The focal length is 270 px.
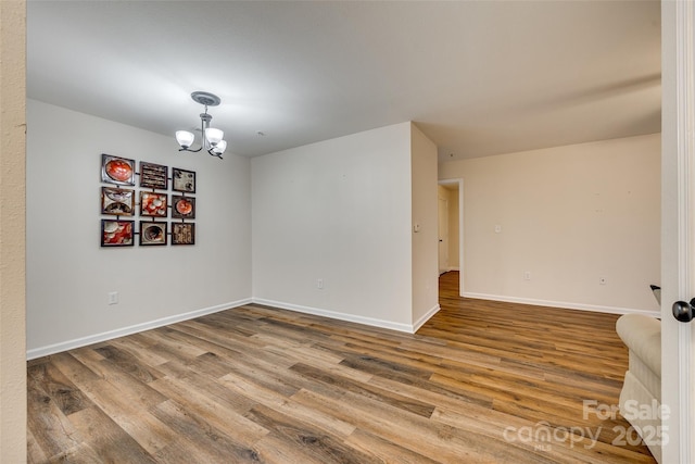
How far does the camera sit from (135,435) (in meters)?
1.56

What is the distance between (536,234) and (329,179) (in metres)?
3.22

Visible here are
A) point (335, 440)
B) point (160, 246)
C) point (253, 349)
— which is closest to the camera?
point (335, 440)

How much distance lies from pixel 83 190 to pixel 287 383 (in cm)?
284

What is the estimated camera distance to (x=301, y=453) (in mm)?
1428

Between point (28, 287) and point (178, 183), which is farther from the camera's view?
point (178, 183)

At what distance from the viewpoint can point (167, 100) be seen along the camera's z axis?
2527mm

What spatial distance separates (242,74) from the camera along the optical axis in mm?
2127

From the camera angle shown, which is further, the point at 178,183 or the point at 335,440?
the point at 178,183

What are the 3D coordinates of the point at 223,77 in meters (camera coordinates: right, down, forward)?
(-0.98, -1.22, 2.17)

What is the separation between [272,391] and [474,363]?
1.65 metres

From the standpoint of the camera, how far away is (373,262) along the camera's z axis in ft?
11.0

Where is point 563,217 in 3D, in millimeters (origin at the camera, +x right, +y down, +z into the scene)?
(3116, -204, 3975)

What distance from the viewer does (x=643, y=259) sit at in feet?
11.6

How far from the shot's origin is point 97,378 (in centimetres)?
215

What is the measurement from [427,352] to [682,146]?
7.28 feet

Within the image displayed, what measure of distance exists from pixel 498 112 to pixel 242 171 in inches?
141

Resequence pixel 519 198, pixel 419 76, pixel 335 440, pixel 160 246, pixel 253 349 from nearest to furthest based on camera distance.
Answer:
pixel 335 440 → pixel 419 76 → pixel 253 349 → pixel 160 246 → pixel 519 198

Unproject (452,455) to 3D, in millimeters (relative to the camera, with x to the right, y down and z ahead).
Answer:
(530, 1131, 1390)

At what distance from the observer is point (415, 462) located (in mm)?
1356

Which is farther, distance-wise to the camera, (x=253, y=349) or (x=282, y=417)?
(x=253, y=349)

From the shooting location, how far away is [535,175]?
13.5ft

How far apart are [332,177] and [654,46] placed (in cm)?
293
